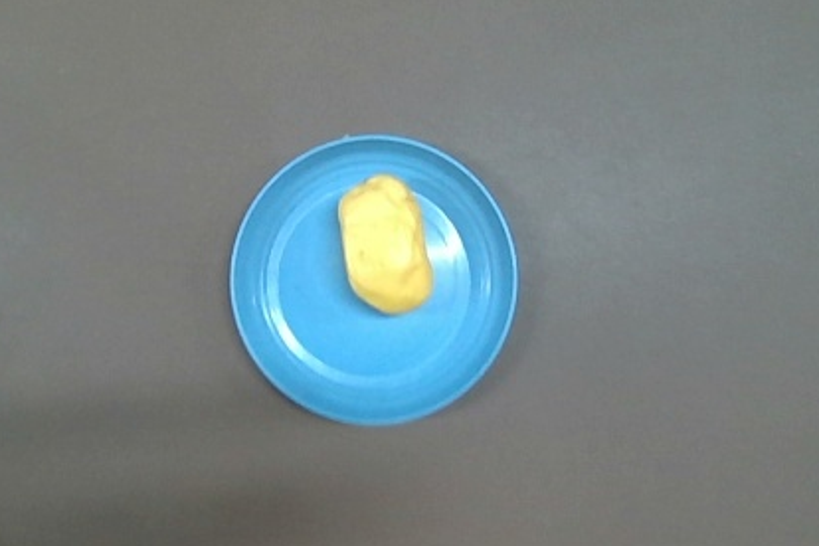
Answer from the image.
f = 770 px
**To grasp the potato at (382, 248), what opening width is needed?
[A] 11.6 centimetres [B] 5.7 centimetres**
B

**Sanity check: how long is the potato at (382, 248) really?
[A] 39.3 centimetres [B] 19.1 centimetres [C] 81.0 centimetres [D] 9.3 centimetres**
D

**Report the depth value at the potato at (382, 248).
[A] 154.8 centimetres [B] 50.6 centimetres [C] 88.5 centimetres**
B

